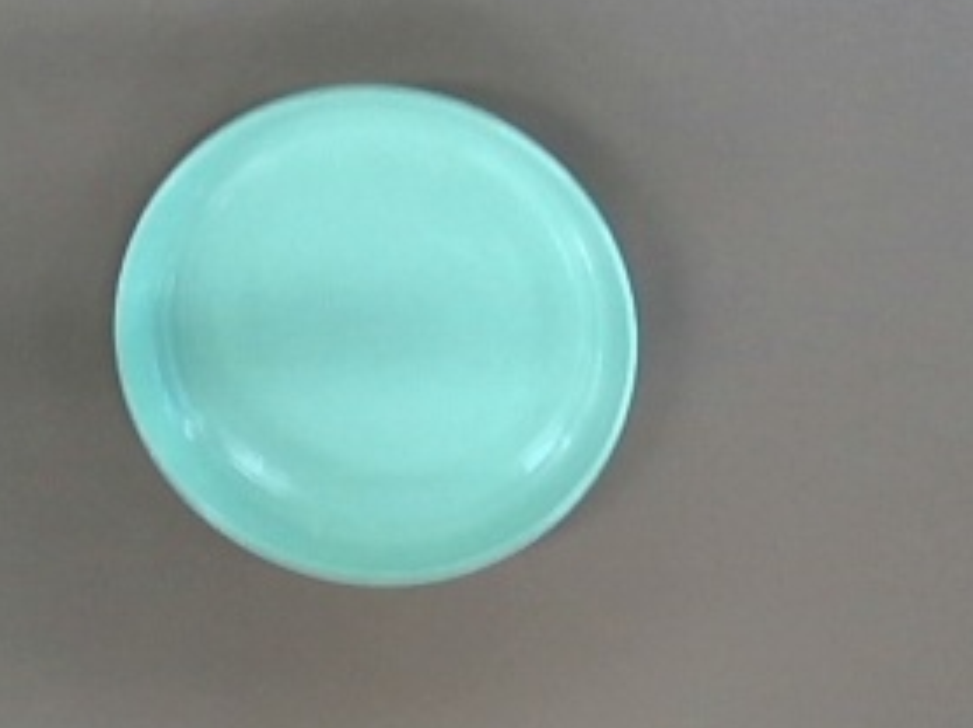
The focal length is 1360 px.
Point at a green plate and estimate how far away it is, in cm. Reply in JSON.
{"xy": [372, 302], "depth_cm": 53.0}
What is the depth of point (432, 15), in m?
0.50
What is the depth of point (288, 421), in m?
0.55
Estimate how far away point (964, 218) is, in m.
0.52
